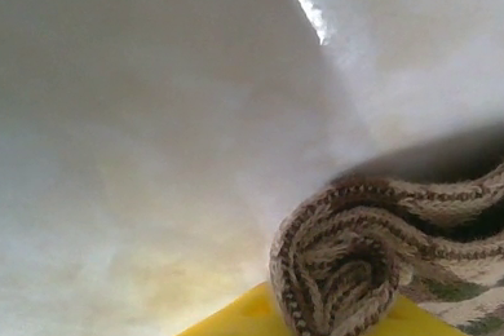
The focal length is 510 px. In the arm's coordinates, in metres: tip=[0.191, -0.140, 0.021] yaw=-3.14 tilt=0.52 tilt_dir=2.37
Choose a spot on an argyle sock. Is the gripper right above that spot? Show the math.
Argyle sock: at (353, 270)
Spot straight below the gripper: (301, 266)
Error right in the image ≈ 0.005 m
Error up in the image ≈ 0.013 m
Image right, in the arm's axes = (cos(yaw), sin(yaw)) = (cos(-3.14), sin(-3.14)) = (-1.000, -0.002)
Image up, in the arm's axes = (-sin(yaw), cos(yaw)) = (0.002, -1.000)
Move = error right * image right + error up * image up = 0.005 * (-1.000, -0.002) + 0.013 * (0.002, -1.000) = (-0.005, -0.013) m
New position = tip + move = (0.191, -0.140) + (-0.005, -0.013) = (0.186, -0.153) m
Length of the move = sqrt((-0.005)^2 + (-0.013)^2) = 0.014 m
Lined up (within 0.02 m)? 0.014 < 0.02, so yes
